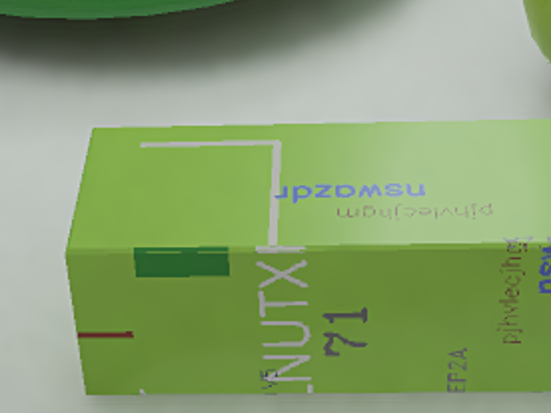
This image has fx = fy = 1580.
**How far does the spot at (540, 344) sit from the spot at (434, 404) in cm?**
2.6 cm

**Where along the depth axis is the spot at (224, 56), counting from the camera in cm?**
44.1 cm

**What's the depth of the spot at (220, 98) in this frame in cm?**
42.4 cm

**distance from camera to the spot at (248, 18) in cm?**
45.7 cm

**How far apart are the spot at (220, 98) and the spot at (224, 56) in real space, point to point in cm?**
2.1 cm

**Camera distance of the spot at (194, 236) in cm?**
31.3 cm

